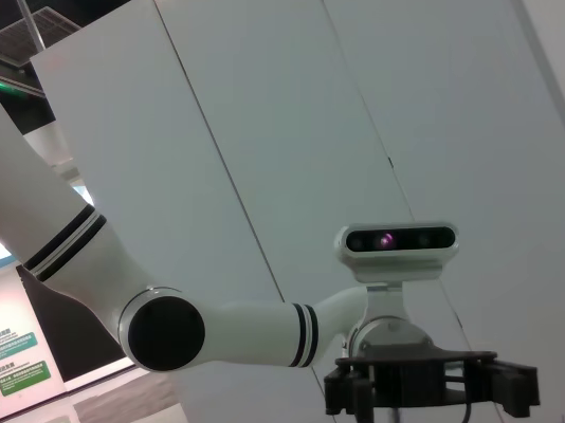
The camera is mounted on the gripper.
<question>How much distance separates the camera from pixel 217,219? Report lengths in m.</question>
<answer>1.50 m</answer>
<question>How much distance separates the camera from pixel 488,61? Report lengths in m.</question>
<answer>1.30 m</answer>
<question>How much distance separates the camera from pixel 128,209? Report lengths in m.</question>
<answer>1.56 m</answer>
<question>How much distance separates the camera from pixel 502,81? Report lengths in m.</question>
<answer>1.29 m</answer>
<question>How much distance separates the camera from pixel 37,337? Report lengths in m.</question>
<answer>5.12 m</answer>
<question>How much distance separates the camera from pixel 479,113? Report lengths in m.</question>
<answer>1.31 m</answer>
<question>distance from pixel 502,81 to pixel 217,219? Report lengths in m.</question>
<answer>0.69 m</answer>
